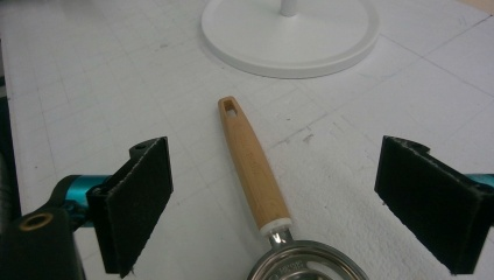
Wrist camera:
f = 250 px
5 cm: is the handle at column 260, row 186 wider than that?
no
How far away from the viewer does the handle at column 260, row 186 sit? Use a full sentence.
The distance from the camera to the handle at column 260, row 186 is 16.1 cm.
